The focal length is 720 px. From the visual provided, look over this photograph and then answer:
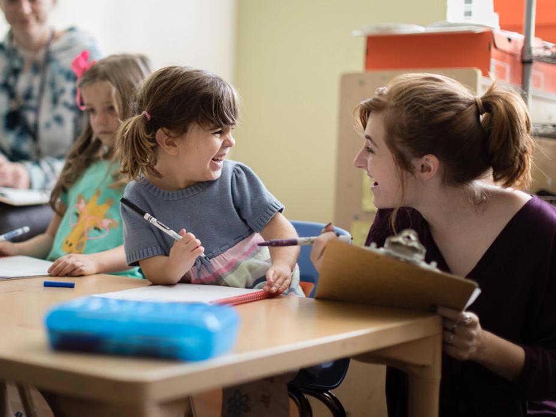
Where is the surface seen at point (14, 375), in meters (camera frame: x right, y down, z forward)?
(-0.24, 0.15, 0.65)

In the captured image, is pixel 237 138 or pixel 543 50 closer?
pixel 543 50

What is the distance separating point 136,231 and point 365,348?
0.66 m

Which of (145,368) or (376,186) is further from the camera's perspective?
(376,186)

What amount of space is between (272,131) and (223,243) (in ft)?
8.42

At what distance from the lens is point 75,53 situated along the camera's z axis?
2.67 metres

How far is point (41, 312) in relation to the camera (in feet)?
3.11

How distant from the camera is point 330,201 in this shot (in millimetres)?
3717

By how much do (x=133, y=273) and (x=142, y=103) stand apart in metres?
0.48

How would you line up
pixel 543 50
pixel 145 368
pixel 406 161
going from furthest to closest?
pixel 543 50
pixel 406 161
pixel 145 368

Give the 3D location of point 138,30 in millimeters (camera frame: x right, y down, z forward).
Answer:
(-687, -876, 3522)

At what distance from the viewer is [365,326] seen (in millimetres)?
850

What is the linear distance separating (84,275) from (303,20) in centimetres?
265

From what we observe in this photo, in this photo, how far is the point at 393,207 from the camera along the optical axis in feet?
4.00

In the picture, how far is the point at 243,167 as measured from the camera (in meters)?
1.48

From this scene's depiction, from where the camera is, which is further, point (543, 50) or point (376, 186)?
point (543, 50)

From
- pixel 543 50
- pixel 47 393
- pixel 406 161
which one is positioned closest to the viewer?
pixel 47 393

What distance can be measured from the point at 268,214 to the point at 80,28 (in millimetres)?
2191

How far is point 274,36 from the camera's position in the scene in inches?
152

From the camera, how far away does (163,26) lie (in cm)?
364

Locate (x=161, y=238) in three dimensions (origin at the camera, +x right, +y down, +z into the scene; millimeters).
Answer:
(-223, 57, 1366)

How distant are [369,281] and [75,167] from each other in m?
1.20

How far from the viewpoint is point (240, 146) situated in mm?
4031
